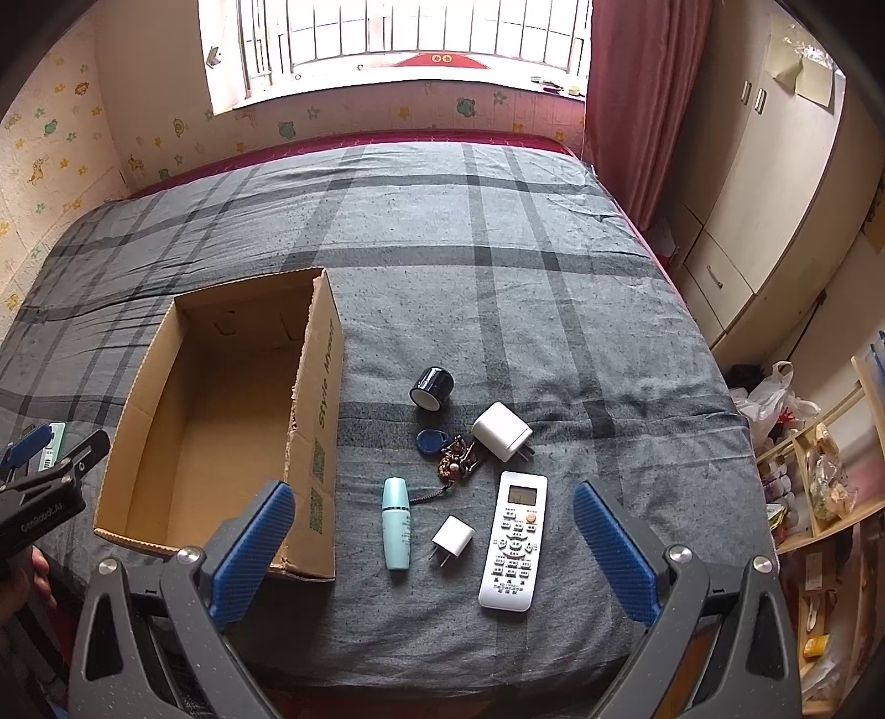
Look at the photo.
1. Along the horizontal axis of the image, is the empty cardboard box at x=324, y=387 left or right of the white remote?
left
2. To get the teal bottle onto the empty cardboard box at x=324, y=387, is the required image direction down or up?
up
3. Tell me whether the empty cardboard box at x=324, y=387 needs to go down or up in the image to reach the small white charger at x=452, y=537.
down
